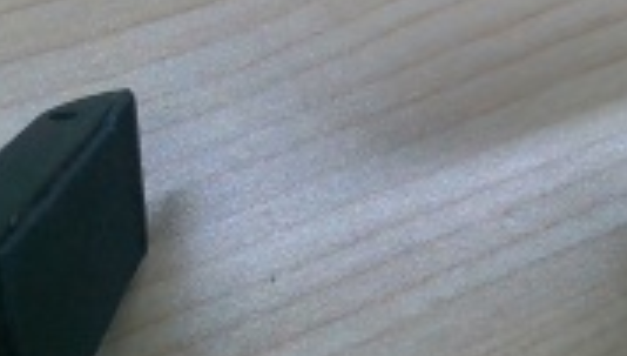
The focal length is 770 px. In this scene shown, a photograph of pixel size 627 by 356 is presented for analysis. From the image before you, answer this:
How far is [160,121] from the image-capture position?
0.116 metres

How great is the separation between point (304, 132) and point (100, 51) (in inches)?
1.41

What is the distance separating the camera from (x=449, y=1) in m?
0.123

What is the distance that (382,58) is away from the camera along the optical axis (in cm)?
12.0

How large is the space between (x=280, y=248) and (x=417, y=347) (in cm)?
2.3

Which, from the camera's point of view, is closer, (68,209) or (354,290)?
(68,209)

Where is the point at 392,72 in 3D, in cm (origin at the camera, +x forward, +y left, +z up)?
(11.9, -1.2, 1.7)

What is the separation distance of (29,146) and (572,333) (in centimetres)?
7.2

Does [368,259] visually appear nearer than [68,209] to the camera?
No

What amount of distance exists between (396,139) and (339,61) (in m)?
0.016

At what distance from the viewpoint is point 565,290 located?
10.6 cm

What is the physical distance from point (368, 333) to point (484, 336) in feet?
0.051

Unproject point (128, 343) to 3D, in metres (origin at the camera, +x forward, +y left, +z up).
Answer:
(0.105, 0.024, -0.022)

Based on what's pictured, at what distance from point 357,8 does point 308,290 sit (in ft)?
0.153

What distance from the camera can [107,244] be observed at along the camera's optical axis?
0.084 meters

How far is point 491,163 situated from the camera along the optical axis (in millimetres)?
113

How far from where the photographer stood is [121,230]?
0.087 m

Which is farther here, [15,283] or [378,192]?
[378,192]

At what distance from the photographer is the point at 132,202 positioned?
90 millimetres

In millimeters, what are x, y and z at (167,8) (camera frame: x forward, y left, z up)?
(124, 24, 28)

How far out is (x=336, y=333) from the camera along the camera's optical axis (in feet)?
0.342
